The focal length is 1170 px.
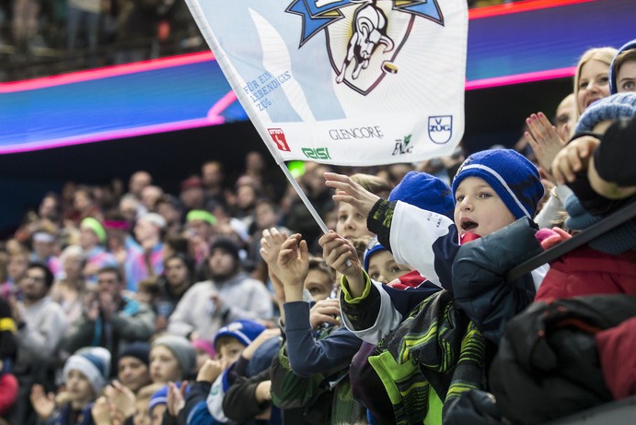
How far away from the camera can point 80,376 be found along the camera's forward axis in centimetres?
711

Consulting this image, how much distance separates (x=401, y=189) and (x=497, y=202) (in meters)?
0.50

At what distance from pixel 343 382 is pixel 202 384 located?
4.05ft

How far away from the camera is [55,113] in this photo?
554 inches

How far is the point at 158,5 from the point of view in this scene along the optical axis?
44.0 feet

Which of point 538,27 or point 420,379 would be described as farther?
point 538,27

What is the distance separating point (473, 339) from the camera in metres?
2.98

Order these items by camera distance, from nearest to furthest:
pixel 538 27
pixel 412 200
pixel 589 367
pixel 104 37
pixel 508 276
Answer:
pixel 589 367, pixel 508 276, pixel 412 200, pixel 538 27, pixel 104 37

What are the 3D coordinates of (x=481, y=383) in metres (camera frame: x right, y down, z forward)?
(0.41, 0.42, 2.91)

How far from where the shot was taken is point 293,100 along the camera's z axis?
3.66 m

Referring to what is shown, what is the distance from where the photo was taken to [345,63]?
373 cm

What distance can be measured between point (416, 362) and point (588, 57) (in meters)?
1.30

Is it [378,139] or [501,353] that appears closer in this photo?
[501,353]

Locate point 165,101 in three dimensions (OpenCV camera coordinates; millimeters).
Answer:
(-1730, -1251, 13314)

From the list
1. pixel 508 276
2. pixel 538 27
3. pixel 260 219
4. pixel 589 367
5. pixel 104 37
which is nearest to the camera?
pixel 589 367

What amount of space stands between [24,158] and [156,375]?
30.1 ft

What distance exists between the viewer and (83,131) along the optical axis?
45.7 ft

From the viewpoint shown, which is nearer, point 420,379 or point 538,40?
point 420,379

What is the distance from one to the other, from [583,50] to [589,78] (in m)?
6.89

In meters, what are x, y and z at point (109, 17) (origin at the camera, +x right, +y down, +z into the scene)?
(-2.57, -2.40, 14.46)

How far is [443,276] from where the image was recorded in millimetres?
2968

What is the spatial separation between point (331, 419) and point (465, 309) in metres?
1.39

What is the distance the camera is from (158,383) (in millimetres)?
6256
